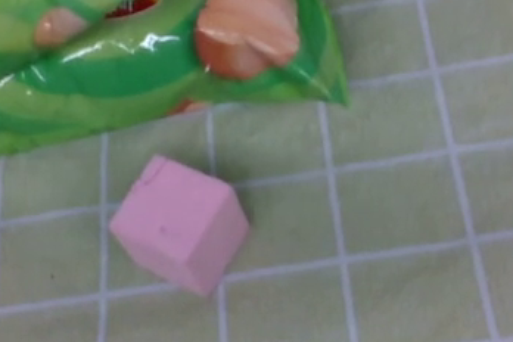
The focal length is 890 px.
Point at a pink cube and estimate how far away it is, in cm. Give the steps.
Location: (180, 224)
Opposite edges: (129, 193), (235, 254)
Size in the image = sqrt((235 - 129)**2 + (254 - 193)**2) = 122 px
Real size ~ 4.8 cm
Depth = focal length * real size / size in the image = 890 * 4.8 / 122 = 35.0 cm
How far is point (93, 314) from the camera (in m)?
0.35
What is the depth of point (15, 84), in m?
0.35
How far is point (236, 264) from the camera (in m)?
0.35
